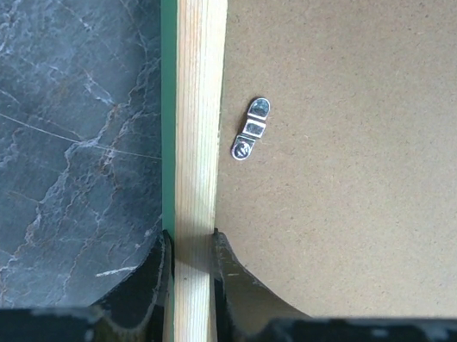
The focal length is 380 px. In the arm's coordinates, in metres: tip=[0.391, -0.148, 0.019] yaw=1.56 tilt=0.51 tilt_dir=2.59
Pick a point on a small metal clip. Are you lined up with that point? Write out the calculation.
Small metal clip: pixel (259, 108)
Where the gripper would land: (193, 239)
Error right in the picture ≈ 0.023 m
Error up in the picture ≈ 0.052 m
Picture right, in the arm's axes = (cos(yaw), sin(yaw)) = (cos(1.56), sin(1.56)) = (0.011, 1.000)
Picture up, in the arm's axes = (-sin(yaw), cos(yaw)) = (-1.000, 0.011)
Move = error right · picture right + error up · picture up = 0.023 · (0.011, 1.000) + 0.052 · (-1.000, 0.011) = (-0.052, 0.024) m
Goal = tip + move = (0.391, -0.148) + (-0.052, 0.024) = (0.339, -0.124) m
Length of the move = √((-0.052)² + 0.024²) = 0.057 m
Lined up (within 0.02 m)? 0.057 ≥ 0.02, so no
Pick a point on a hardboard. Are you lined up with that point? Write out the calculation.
Hardboard: pixel (386, 215)
Where the gripper would land: (193, 239)
Error right in the picture ≈ 0.095 m
Error up in the picture ≈ -0.004 m
Picture right, in the arm's axes = (cos(yaw), sin(yaw)) = (cos(1.56), sin(1.56)) = (0.011, 1.000)
Picture up, in the arm's axes = (-sin(yaw), cos(yaw)) = (-1.000, 0.011)
Move = error right · picture right + error up · picture up = 0.095 · (0.011, 1.000) + (-0.004) · (-1.000, 0.011) = (0.005, 0.095) m
Goal = tip + move = (0.391, -0.148) + (0.005, 0.095) = (0.396, -0.053) m
Length of the move = √(0.005² + 0.095²) = 0.095 m
Lined up (within 0.02 m)? 0.095 ≥ 0.02, so no
